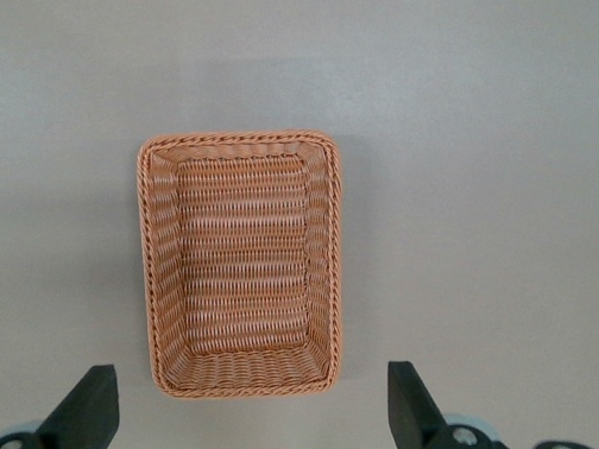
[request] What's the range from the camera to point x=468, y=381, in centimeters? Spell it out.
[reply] Sixty-eight centimetres.
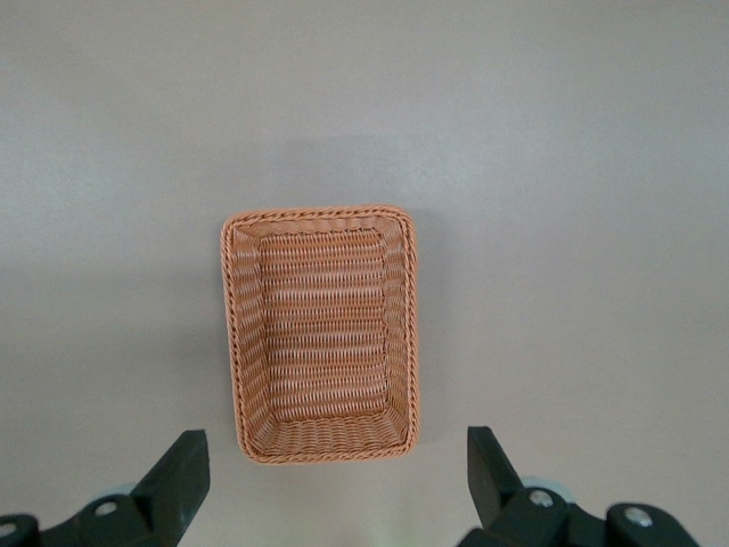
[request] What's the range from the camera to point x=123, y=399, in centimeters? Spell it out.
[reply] Sixty-four centimetres.
